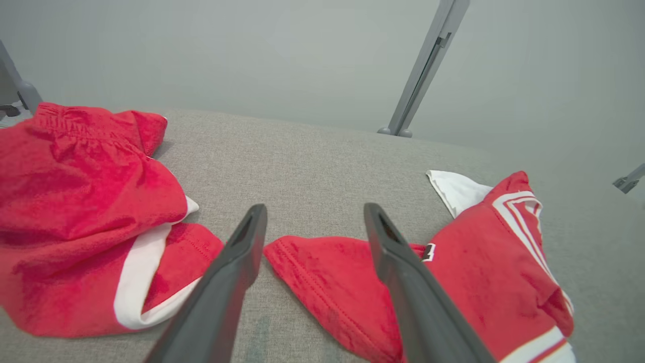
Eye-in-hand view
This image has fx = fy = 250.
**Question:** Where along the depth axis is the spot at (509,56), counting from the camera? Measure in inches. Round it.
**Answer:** 24 in

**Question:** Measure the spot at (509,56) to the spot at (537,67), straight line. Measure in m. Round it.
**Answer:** 0.10 m

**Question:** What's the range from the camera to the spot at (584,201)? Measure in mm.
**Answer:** 392 mm

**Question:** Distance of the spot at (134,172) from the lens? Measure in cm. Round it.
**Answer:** 20 cm

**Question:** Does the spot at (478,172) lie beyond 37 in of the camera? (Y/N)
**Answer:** N

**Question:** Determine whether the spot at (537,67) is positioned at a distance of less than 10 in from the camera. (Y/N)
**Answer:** N

